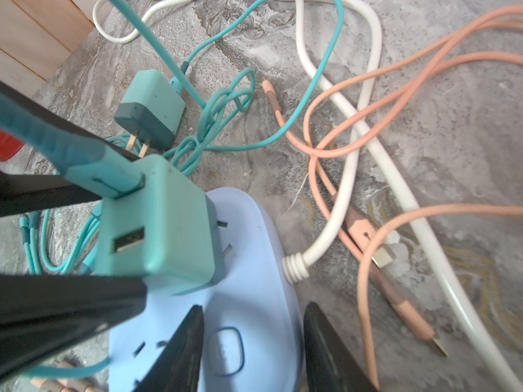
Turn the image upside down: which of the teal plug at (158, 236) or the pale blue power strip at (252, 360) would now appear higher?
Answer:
the pale blue power strip
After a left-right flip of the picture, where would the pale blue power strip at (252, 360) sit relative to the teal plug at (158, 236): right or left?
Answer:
left
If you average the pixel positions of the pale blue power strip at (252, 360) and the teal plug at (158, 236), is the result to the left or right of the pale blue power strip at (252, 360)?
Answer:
left
